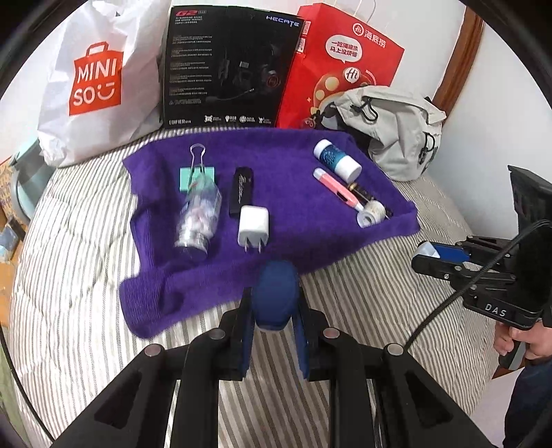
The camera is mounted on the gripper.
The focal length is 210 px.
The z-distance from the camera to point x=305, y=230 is 9 in.
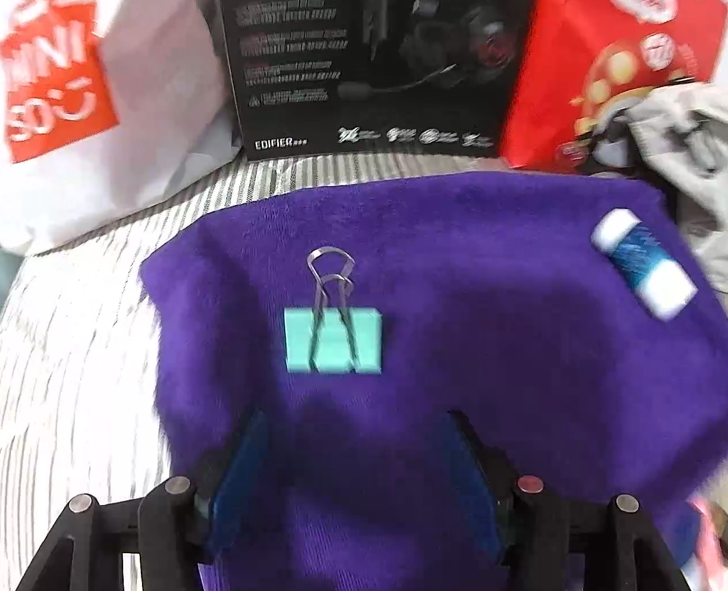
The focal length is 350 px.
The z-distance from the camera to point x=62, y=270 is 8 in.
